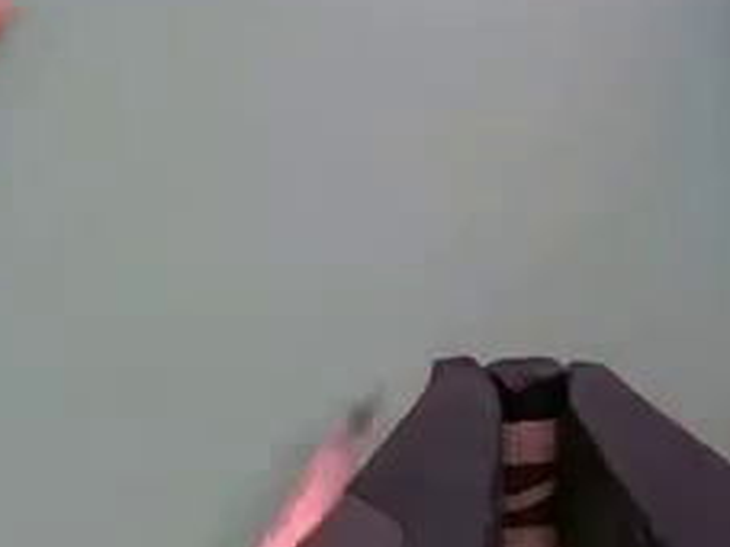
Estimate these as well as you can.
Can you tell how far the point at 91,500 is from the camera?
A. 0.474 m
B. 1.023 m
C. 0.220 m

C.

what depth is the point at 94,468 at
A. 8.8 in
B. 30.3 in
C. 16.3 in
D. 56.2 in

A.

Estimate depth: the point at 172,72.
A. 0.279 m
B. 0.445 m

A.

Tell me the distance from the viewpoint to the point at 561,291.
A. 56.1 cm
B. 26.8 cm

B.

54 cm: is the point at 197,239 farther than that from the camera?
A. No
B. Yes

A.

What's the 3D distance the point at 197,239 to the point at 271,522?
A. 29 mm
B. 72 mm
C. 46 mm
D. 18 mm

B.

